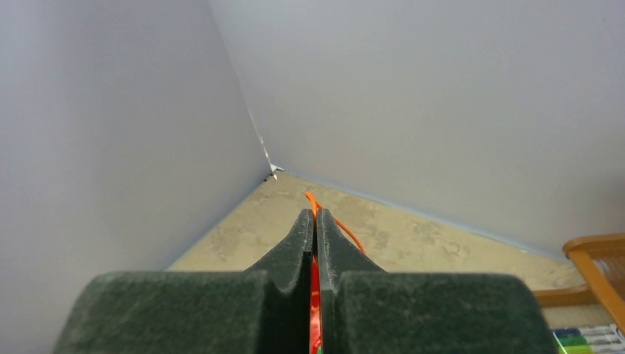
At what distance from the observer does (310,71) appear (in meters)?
0.699

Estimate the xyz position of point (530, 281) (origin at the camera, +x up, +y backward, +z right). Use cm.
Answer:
(-18.3, -58.5, 39.1)

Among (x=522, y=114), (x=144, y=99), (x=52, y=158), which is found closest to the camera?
(x=522, y=114)

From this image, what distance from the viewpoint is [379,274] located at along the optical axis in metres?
0.033

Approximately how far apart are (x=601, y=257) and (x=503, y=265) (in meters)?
0.195

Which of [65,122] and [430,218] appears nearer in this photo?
[65,122]

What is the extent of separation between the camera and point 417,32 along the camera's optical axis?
50.7cm

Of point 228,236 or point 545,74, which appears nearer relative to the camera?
point 545,74

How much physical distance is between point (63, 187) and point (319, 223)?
72.2cm

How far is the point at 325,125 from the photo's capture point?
782 mm

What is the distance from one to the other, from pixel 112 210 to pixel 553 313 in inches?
35.15

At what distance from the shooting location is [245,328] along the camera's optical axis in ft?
0.102

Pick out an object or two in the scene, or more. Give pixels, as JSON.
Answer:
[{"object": "orange cable", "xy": [346, 232]}]

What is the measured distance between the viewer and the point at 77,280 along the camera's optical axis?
0.695 m

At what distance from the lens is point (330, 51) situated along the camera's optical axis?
24.98 inches

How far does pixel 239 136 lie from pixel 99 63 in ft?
1.283

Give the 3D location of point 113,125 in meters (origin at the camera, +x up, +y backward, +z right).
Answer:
(0.122, -0.673, -0.436)

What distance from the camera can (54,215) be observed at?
24.91 inches
